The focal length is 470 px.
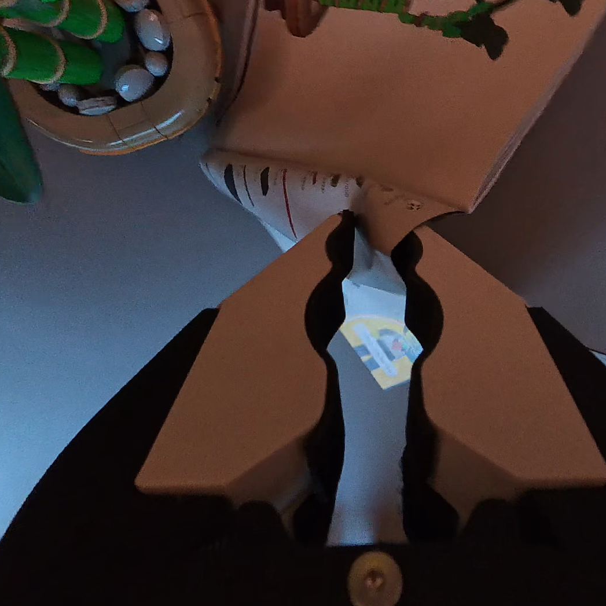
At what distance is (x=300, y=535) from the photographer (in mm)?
364

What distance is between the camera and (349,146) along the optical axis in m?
0.24

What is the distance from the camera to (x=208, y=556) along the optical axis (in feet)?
0.19

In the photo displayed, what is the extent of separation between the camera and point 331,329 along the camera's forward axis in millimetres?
109

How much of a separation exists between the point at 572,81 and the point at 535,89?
0.266 feet

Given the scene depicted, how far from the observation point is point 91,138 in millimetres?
220

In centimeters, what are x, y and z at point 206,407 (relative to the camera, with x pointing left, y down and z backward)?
(1.4, 1.6, -8.1)

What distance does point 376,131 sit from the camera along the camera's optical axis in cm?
23.8

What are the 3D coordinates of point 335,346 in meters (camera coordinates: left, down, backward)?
(-0.026, 0.027, -0.310)

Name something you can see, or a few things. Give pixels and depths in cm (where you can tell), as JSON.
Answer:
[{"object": "lego bamboo plant", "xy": [25, 4]}, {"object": "tan pot", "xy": [164, 118], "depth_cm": 21.3}]

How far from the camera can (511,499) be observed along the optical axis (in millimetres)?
62

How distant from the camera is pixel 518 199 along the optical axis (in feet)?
0.85
